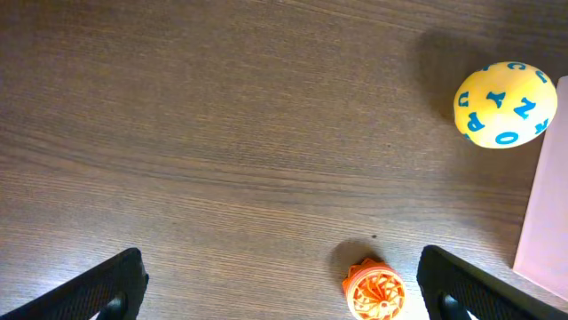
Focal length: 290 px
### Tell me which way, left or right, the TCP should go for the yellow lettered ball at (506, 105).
Aligning the TCP with the yellow lettered ball at (506, 105) requires a shift to the right.

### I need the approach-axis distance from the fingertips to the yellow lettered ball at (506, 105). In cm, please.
The along-axis distance from the fingertips to the yellow lettered ball at (506, 105) works out to 12.7 cm.

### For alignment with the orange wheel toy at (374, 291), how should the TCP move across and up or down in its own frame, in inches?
Aligning the claw with the orange wheel toy at (374, 291) in the gripper frame takes 3.0 in right and 5.3 in down.

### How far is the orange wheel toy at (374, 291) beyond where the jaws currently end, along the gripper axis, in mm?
Depth-wise, along the approach, the orange wheel toy at (374, 291) lies in front of the fingers by 100 mm.

